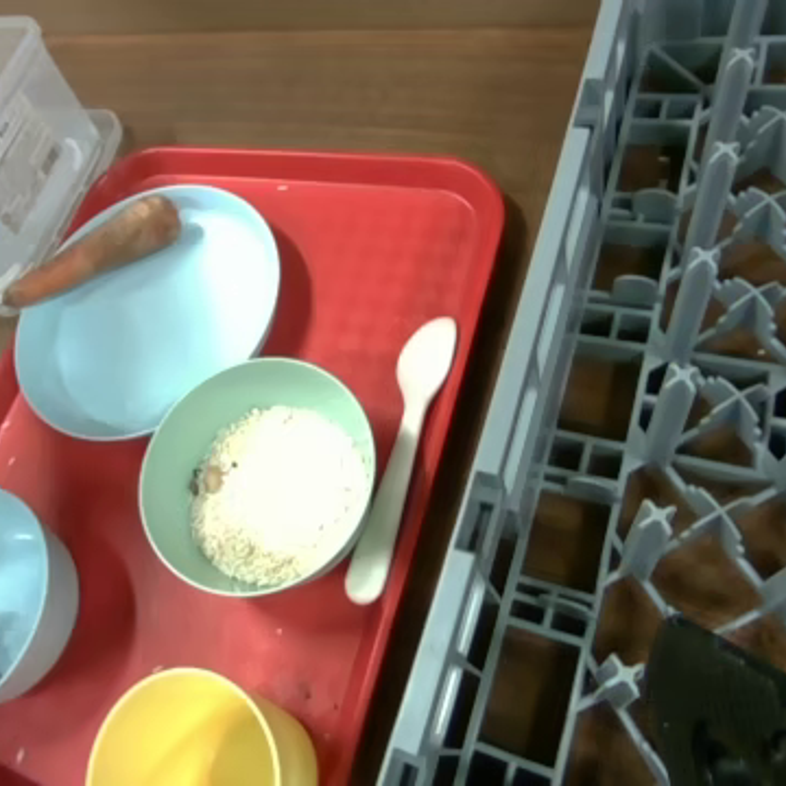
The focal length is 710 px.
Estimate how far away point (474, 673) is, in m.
0.297
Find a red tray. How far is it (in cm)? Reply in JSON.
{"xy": [387, 221], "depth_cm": 43.2}
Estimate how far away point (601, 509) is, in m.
0.320
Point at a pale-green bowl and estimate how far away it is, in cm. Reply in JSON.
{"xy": [260, 383], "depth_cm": 37.4}
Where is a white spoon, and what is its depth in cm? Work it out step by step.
Position in the image: (426, 359)
Endpoints: (353, 599), (437, 319)
Size in the image = √((437 − 353)² + (599 − 319)²) = 292 px
True size ≈ 15.4 cm
Depth = focal length × true size ÷ size in the image = 710 × 15.4 ÷ 292 = 37.4 cm
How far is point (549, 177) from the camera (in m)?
0.412
